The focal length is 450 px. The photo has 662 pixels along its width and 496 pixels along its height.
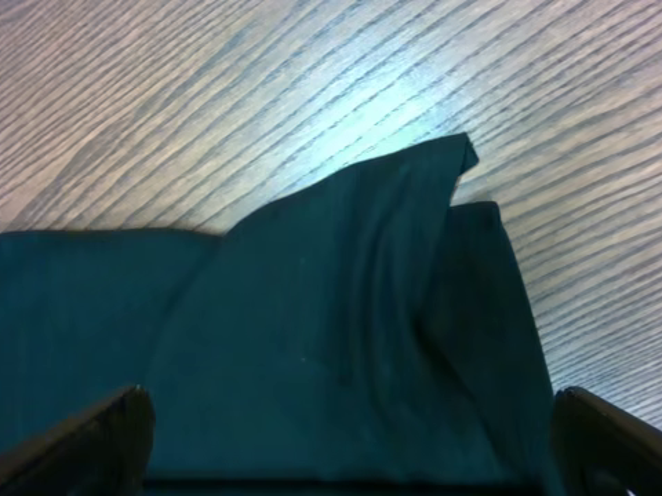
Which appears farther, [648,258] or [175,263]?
[175,263]

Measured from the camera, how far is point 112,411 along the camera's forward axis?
0.082 metres

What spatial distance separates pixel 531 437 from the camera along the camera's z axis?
223mm

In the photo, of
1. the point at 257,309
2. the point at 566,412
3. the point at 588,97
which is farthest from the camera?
the point at 257,309

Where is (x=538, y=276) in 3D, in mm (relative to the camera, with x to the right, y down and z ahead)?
(102, 14, 215)

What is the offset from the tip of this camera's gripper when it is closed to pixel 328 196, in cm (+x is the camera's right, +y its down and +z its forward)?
(-0.5, -6.1, 13.3)

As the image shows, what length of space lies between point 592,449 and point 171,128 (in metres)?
0.239

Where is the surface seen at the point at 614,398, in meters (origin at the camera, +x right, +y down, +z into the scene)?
(0.141, 0.075, 0.215)

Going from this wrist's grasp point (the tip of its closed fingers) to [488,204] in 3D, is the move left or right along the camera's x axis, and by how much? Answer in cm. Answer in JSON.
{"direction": "right", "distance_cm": 7.3}

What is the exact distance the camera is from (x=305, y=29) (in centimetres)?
22.5

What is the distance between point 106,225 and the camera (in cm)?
26.3

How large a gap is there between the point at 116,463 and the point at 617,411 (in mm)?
91

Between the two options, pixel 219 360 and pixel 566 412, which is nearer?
pixel 566 412

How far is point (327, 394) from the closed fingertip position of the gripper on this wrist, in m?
0.158

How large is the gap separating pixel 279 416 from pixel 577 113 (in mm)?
220

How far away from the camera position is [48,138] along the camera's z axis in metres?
0.265

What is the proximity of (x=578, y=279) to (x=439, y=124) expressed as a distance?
0.101 m

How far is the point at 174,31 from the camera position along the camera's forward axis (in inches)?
9.45

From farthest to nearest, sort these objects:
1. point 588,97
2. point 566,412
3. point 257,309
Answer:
point 257,309, point 588,97, point 566,412

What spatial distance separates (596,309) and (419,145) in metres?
0.117

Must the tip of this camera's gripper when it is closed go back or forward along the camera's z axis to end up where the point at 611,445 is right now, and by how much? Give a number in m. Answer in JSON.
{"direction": "back", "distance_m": 0.023}

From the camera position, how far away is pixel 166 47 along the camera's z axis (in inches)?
9.53

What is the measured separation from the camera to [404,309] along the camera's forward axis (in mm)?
231

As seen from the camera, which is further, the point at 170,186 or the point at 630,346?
the point at 170,186

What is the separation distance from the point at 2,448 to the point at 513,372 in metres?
0.325

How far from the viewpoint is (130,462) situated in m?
0.088

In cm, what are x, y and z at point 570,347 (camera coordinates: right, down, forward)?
(11.9, 5.0, 21.6)
